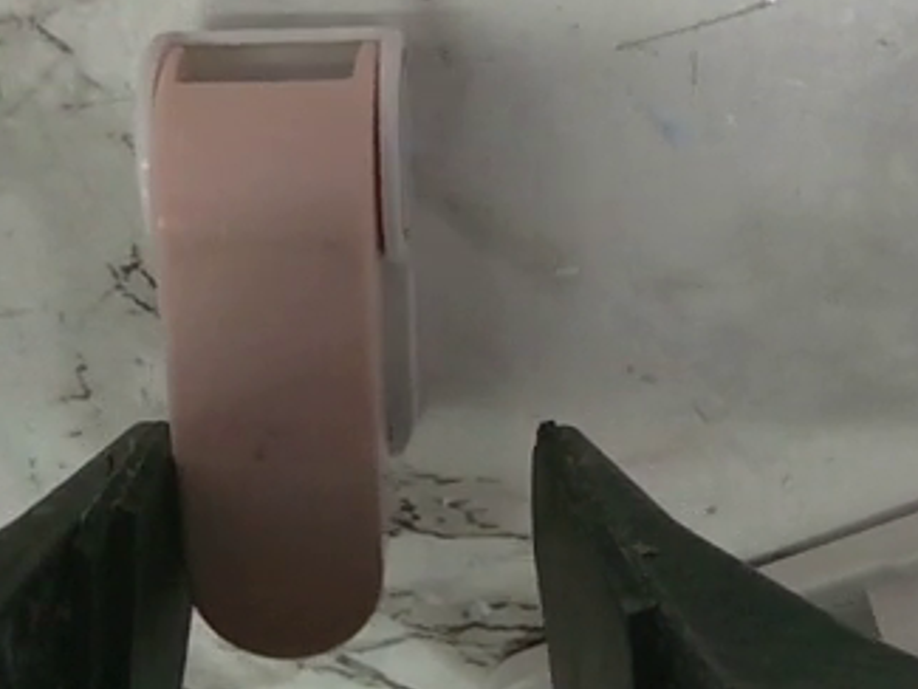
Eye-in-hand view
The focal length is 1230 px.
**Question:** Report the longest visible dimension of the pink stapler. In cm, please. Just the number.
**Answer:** 7.1

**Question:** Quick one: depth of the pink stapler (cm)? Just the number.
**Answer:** 12.6

